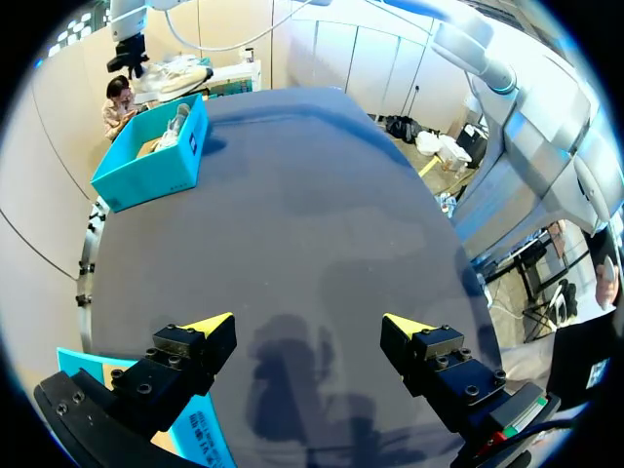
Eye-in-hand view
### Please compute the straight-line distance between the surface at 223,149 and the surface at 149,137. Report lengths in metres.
0.400 metres.

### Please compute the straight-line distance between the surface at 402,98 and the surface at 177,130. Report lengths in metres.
2.463 metres.

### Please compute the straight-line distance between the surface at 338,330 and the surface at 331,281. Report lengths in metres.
0.091 metres.

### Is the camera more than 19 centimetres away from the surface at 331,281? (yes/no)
Yes.

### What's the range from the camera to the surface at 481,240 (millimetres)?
619 millimetres.

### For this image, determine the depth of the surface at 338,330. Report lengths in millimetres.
328 millimetres.

